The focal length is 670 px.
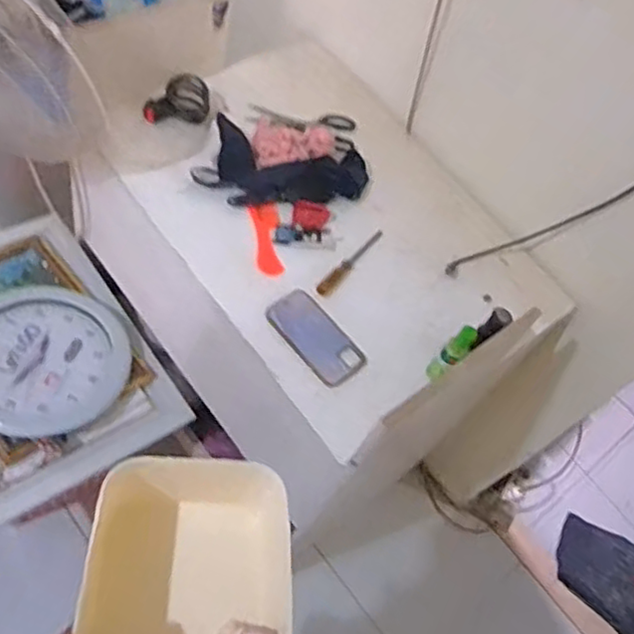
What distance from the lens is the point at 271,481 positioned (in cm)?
52.0

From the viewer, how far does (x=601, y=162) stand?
99.9 cm

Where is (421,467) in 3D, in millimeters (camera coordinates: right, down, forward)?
(258, 372, 1643)

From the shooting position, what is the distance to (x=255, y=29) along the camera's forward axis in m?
1.44

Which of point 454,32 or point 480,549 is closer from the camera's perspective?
point 454,32

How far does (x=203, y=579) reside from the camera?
20.26 inches

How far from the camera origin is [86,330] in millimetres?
1204

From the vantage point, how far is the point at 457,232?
3.781ft

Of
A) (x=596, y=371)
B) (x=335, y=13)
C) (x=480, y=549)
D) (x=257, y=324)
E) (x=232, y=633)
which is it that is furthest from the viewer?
(x=480, y=549)

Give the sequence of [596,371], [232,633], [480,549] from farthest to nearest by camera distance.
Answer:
[480,549] → [596,371] → [232,633]

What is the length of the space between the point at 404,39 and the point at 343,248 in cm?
47.9

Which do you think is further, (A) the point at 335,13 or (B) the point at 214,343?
(A) the point at 335,13

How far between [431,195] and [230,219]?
0.37 meters

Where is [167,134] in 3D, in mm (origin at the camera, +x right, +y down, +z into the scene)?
(-243, -295, 1099)

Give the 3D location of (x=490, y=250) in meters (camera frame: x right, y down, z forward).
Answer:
(0.296, -0.113, 1.148)

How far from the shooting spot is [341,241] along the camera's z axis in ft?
3.51

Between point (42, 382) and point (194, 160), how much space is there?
1.485ft

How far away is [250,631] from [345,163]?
2.734 feet

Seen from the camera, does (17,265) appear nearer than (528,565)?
Yes

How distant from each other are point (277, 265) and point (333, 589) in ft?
2.79

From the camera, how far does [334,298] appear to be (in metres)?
1.01

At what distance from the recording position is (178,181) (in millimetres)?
1053

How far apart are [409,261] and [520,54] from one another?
355mm
